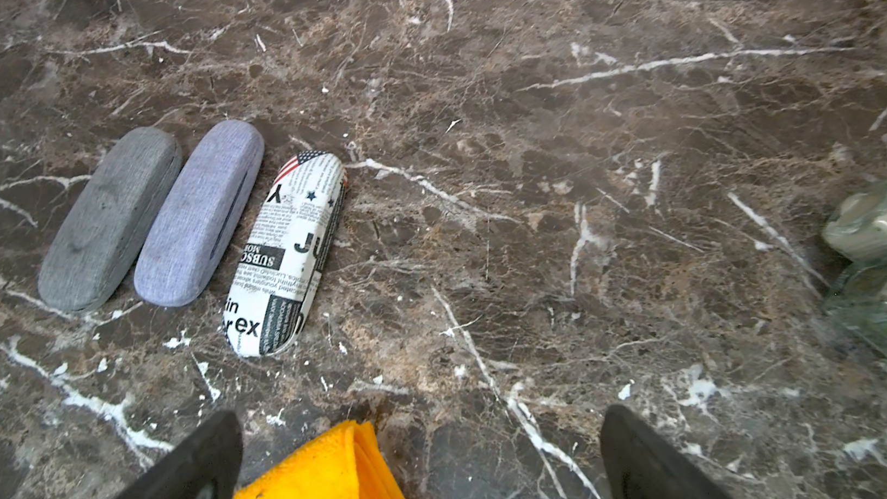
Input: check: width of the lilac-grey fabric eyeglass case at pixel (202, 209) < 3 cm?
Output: No
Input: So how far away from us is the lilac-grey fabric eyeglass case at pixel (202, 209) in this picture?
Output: Roughly 29.8 cm from the viewpoint.
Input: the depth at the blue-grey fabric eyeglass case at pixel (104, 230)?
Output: It's 30.9 cm away.
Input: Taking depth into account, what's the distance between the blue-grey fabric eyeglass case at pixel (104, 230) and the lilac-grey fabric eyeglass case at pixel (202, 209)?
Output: My estimate is 9.2 cm.
